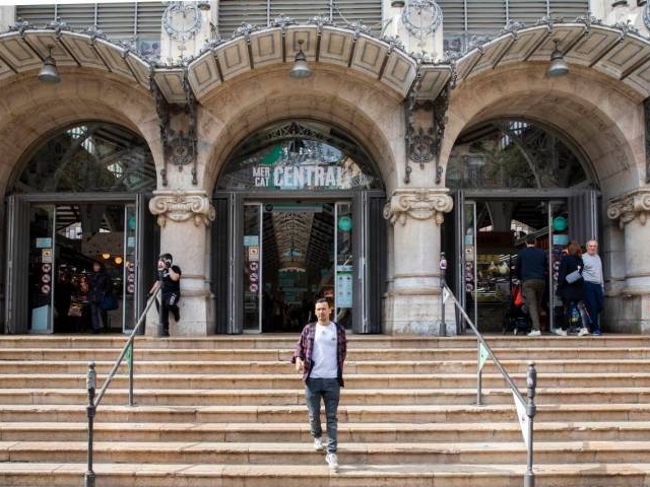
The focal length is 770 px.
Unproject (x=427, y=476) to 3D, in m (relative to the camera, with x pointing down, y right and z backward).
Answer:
(2.36, 1.03, -7.78)

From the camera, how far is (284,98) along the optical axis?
14.3m

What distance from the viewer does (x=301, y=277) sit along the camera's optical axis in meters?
18.7

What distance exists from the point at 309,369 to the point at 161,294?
5332 millimetres

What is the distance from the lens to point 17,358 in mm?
11099

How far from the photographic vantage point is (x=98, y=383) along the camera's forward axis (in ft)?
33.7

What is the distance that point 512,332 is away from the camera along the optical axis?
15285 millimetres

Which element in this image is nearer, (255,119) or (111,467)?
(111,467)

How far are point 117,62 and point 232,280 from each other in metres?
4.47

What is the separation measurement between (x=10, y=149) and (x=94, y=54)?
10.8 feet

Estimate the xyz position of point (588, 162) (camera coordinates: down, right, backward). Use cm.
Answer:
(-161, 526, -1527)

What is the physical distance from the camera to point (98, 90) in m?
14.0

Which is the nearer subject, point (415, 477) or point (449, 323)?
point (415, 477)

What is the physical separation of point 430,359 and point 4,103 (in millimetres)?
9002

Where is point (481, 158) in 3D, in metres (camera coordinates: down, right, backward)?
(-1.69, 3.13, -15.32)

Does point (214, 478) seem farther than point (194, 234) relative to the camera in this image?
No

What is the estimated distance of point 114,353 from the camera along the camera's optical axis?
11.2m

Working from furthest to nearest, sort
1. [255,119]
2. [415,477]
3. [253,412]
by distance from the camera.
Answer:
[255,119] → [253,412] → [415,477]

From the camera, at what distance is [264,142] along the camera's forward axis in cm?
1538

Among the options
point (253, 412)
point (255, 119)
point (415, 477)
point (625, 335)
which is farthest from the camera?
point (255, 119)

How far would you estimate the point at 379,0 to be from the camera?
14655 mm

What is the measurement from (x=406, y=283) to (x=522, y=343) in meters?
2.45

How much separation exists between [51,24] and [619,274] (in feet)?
35.9
